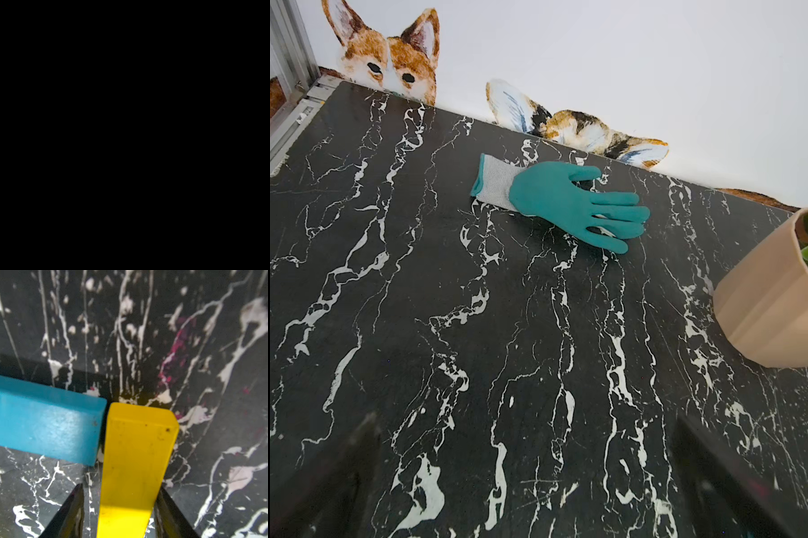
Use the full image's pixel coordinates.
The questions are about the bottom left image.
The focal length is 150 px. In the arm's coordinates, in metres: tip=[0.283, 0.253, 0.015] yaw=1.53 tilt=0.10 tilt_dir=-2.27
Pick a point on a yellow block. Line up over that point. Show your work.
Yellow block: pixel (136, 456)
Spot straight below the gripper: (120, 491)
Error right in the picture: about 0.007 m
Error up in the picture: about 0.038 m
Picture right, in the arm's axes = (cos(yaw), sin(yaw)) = (cos(1.53), sin(1.53)) = (0.041, 0.999)
Picture up, in the arm's axes = (-sin(yaw), cos(yaw)) = (-0.999, 0.041)
Move = error right * picture right + error up * picture up = 0.007 * (0.041, 0.999) + 0.038 * (-0.999, 0.041) = (-0.038, 0.009) m
Goal = tip + move = (0.283, 0.253) + (-0.038, 0.009) = (0.245, 0.262) m
Length of the move = sqrt((-0.038)^2 + 0.009^2) = 0.039 m
Lined up before the move (within 0.02 m)? 0.039 >= 0.02, so no
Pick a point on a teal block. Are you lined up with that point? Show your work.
Teal block: pixel (3, 413)
Spot straight below the gripper: (120, 491)
Error right in the picture: about -0.050 m
Error up in the picture: about 0.055 m
Picture right, in the arm's axes = (cos(yaw), sin(yaw)) = (cos(1.53), sin(1.53)) = (0.041, 0.999)
Picture up, in the arm's axes = (-sin(yaw), cos(yaw)) = (-0.999, 0.041)
Move = error right * picture right + error up * picture up = -0.050 * (0.041, 0.999) + 0.055 * (-0.999, 0.041) = (-0.057, -0.048) m
Goal = tip + move = (0.283, 0.253) + (-0.057, -0.048) = (0.226, 0.205) m
Length of the move = sqrt((-0.057)^2 + (-0.048)^2) = 0.075 m
Lined up (within 0.02 m)? 0.075 >= 0.02, so no
